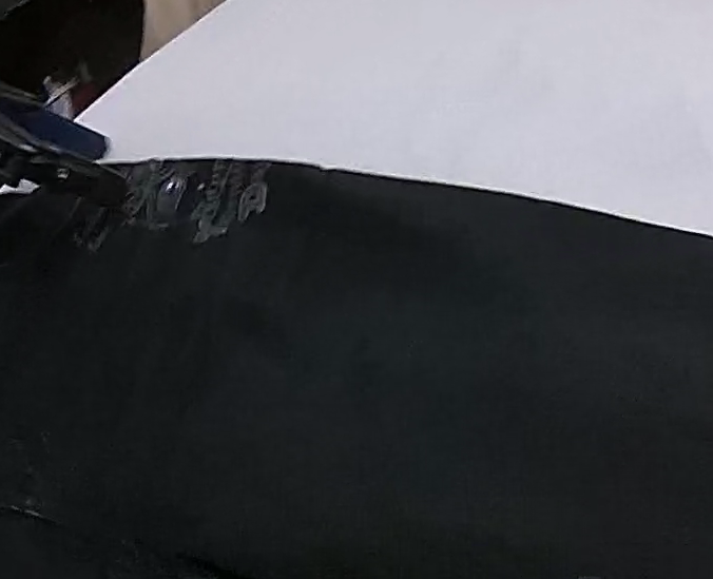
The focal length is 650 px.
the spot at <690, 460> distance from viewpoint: 19 centimeters
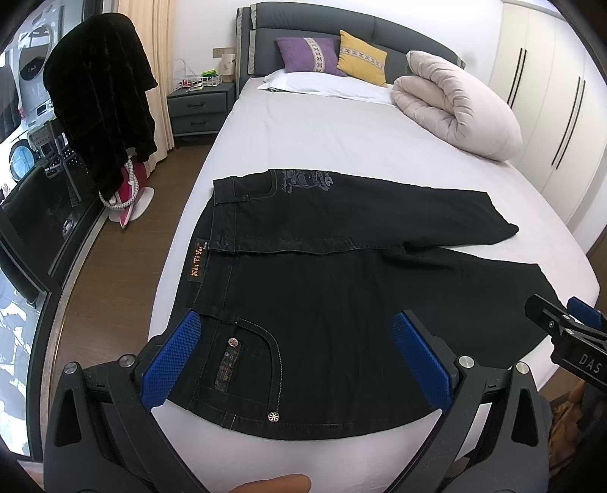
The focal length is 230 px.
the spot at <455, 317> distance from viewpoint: 34 centimeters
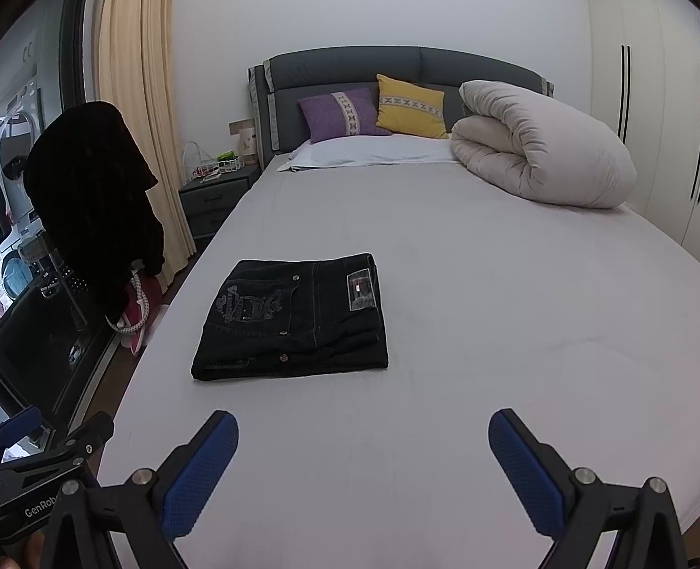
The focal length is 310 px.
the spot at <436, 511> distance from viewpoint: 20 centimeters
